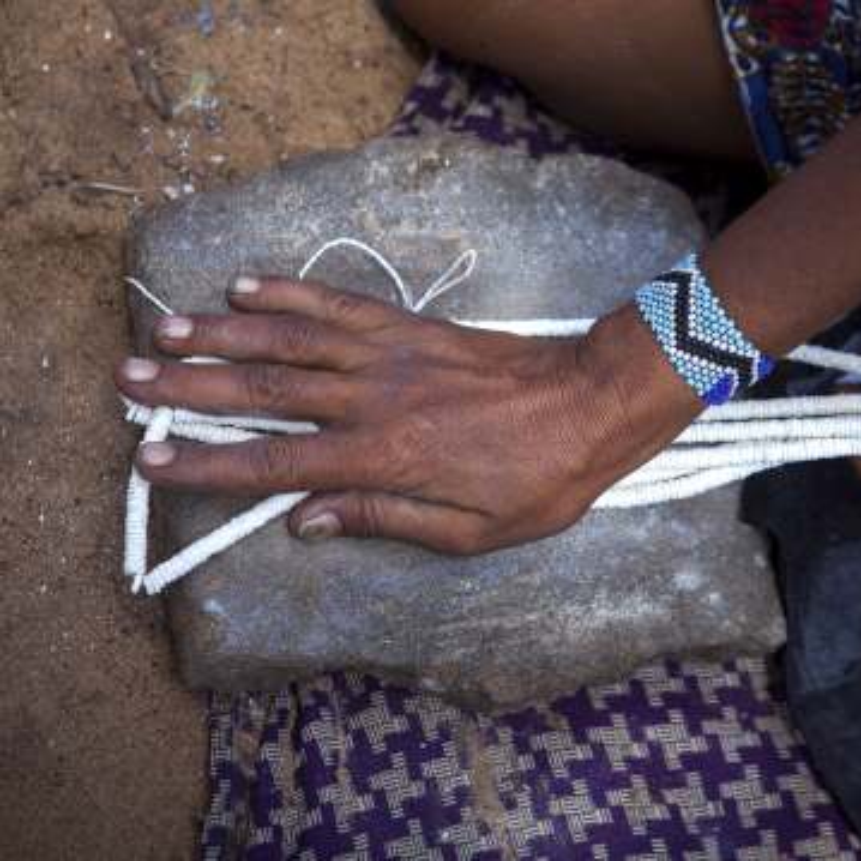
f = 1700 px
depth to the flat grey stone @ <411, 586>: 23.6 inches.
the flat grey stone @ <411, 586> est. width: 8.5 inches.
the blue and white beaded bracelet @ <699, 334> width: 0.9 inches.
